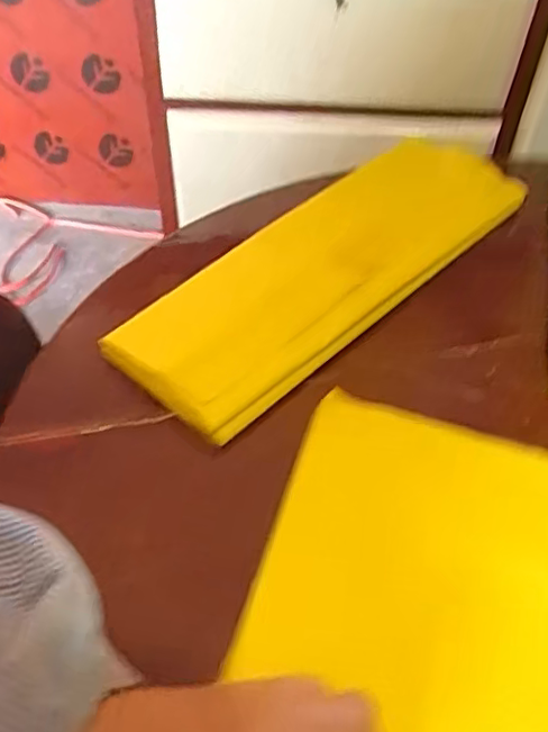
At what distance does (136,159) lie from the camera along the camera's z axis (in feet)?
4.263

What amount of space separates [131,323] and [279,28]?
38.0 cm

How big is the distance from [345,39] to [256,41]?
0.089m

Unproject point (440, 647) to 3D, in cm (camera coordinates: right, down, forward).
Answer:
(8.4, 14.2, 32.8)

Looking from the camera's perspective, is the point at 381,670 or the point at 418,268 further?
the point at 418,268

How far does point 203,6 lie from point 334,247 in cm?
32.6

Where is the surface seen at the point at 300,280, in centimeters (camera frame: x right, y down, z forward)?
(1.8, -6.0, 48.2)

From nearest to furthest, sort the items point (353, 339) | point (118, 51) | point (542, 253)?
point (353, 339) < point (542, 253) < point (118, 51)

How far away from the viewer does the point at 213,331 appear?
453 millimetres

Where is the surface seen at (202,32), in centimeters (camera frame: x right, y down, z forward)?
(-7.5, -33.7, 70.6)

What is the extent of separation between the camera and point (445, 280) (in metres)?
0.538

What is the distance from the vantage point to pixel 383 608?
1.107 ft

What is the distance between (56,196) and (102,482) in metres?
1.167

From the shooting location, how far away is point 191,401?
415 mm

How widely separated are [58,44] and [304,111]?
2.399 feet

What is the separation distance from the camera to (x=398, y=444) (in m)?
0.391

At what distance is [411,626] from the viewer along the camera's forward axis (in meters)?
0.334

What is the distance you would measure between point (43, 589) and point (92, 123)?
1.211 meters

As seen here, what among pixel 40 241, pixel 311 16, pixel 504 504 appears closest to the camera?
pixel 504 504

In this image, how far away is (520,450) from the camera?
1.303 feet

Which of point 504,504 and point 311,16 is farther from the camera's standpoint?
point 311,16

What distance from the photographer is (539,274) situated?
534 mm

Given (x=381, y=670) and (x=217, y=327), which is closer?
(x=381, y=670)
